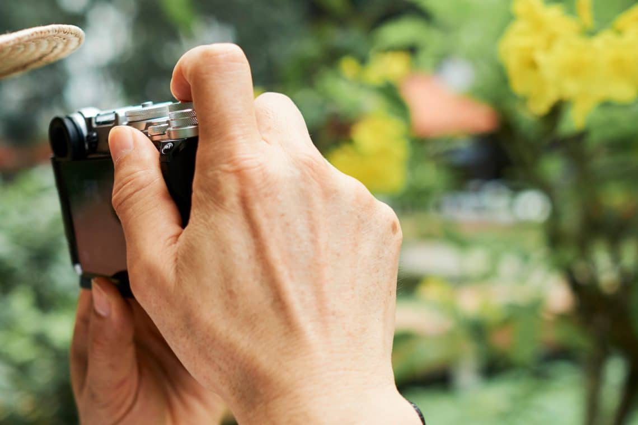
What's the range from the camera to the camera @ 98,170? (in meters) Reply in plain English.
In this image, the depth of the camera @ 98,170 is roughly 0.398 m.
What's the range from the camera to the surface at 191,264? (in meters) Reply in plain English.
In this image, the depth of the surface at 191,264 is roughly 0.327 m.
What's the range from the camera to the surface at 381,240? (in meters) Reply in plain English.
In this image, the depth of the surface at 381,240 is roughly 0.349 m.
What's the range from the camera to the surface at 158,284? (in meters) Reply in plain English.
In this image, the depth of the surface at 158,284 is roughly 0.334 m.
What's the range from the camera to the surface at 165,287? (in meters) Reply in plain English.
In this image, the depth of the surface at 165,287 is roughly 0.332 m.
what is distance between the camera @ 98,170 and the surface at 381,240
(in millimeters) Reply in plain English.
The camera @ 98,170 and the surface at 381,240 are 133 mm apart.
